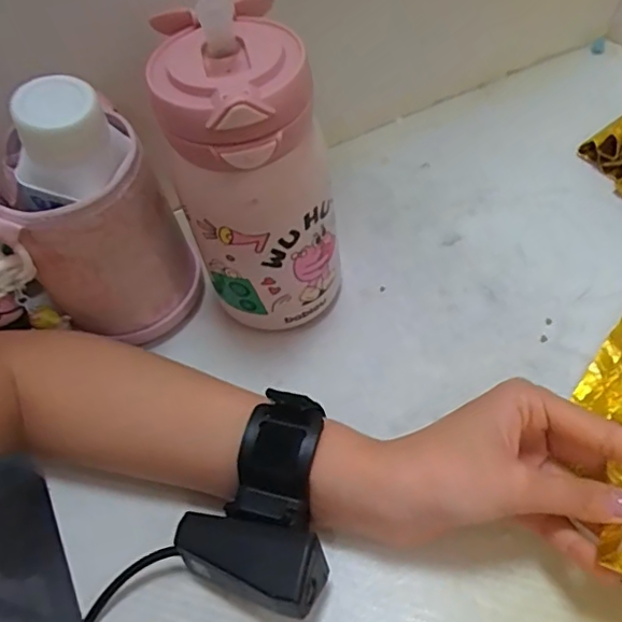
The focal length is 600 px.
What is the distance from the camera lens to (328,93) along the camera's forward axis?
0.513m

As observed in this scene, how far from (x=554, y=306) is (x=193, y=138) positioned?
0.251m

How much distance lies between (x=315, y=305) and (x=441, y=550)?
159mm

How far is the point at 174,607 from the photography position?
306 millimetres

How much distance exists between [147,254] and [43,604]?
1314 mm

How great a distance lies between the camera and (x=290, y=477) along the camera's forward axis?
0.287 meters

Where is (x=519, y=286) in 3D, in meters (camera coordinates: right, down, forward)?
(0.139, -0.016, 0.395)

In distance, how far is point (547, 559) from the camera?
0.296 metres

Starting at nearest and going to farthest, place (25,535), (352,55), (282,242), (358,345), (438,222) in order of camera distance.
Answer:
(282,242) → (358,345) → (438,222) → (352,55) → (25,535)

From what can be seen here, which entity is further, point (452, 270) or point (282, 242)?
point (452, 270)

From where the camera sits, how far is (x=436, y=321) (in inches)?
15.16

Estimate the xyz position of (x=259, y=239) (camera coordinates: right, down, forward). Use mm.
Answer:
(-27, -38, 314)

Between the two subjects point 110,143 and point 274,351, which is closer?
point 110,143

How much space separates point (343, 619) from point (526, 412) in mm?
134

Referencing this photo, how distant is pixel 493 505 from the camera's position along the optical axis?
0.257 m

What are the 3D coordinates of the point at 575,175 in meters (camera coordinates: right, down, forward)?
(0.199, -0.102, 0.444)

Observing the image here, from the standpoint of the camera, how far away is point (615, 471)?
270 millimetres

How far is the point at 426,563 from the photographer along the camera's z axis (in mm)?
299

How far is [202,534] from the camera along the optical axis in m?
0.291

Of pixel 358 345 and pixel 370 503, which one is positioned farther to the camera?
pixel 358 345

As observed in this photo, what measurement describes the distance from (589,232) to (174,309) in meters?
0.290

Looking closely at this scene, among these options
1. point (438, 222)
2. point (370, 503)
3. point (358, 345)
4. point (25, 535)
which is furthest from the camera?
point (25, 535)

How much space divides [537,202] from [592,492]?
0.239 m
